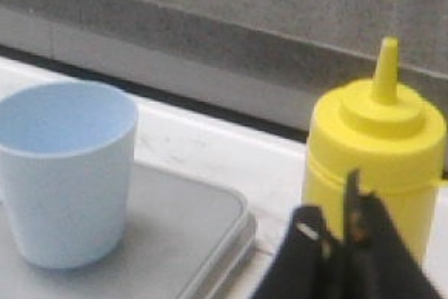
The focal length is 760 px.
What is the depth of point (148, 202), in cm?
46.5
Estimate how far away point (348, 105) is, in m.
0.333
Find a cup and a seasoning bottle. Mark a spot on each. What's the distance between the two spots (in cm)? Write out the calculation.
Cup: pixel (62, 171), depth ≈ 36.5 cm
Seasoning bottle: pixel (379, 148), depth ≈ 32.1 cm
Gap in the image plane ≈ 15.0 cm
Depth gap = 36.5 − 32.1 = 4.4 cm
Total distance = √(gap in the image plane² + depth gap²) = √(15.0² + 4.4²) = 15.6 cm
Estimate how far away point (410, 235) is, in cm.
33.3
